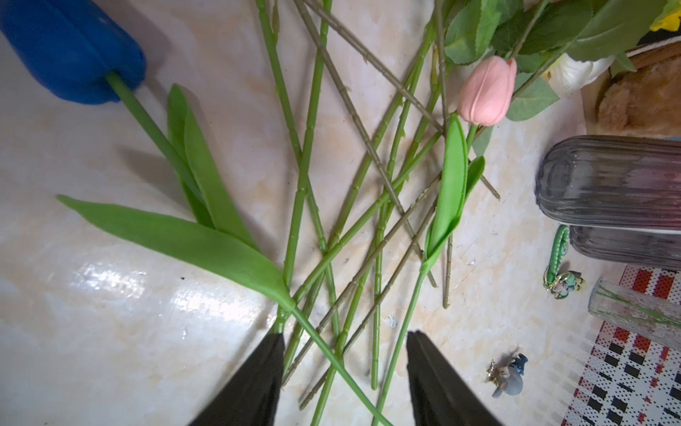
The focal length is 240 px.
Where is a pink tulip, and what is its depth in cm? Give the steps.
Position in the image: (486, 95)
Edge pixels: (464, 84), (511, 96)
Size in pixels = √((511 - 464)² + (96 - 84)²) = 49 px
Actual size ≈ 3.4 cm
Distance from the camera = focal length · actual size / size in pixels = 240 · 3.4 / 49 = 16.7 cm
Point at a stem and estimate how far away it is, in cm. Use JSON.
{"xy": [114, 80], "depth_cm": 9.5}
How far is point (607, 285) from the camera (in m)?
0.498
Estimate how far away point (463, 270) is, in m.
0.266
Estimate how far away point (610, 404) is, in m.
0.571
